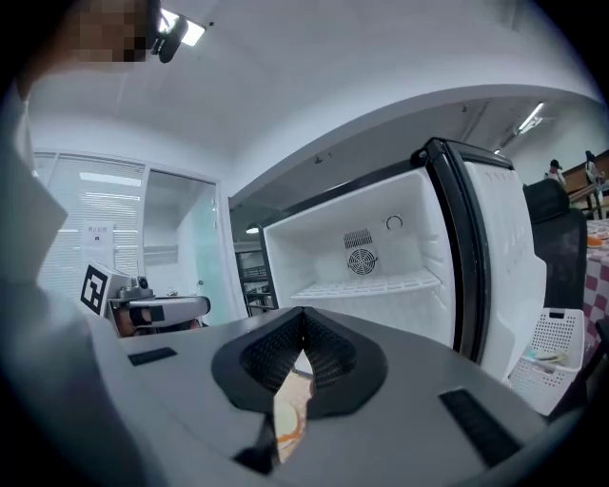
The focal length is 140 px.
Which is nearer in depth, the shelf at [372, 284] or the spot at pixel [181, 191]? That would be the shelf at [372, 284].
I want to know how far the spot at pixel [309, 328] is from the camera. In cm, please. I'd estimate 9.5 centimeters.
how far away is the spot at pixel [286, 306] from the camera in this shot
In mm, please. It's about 372 millimeters away.
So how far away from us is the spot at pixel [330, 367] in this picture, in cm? It's roughly 6.9 centimeters from the lens.
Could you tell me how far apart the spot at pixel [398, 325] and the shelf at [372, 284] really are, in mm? Somewhere around 223 millimeters.
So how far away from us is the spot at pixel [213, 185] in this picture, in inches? 70.1 inches from the camera.
